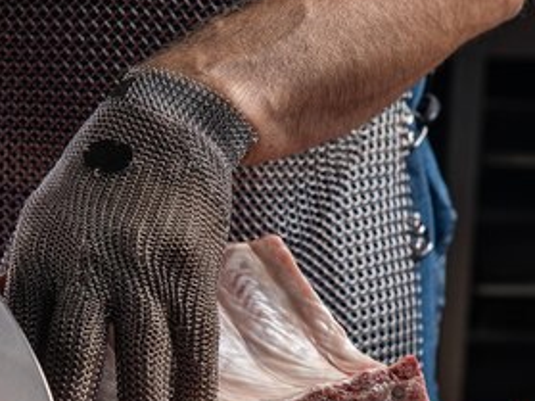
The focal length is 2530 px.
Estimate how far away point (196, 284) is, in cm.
128.4
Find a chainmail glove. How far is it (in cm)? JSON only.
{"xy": [129, 269], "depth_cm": 126.4}
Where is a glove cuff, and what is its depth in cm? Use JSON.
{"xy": [188, 108], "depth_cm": 138.8}
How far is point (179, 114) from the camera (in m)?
1.376
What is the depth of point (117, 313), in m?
1.257
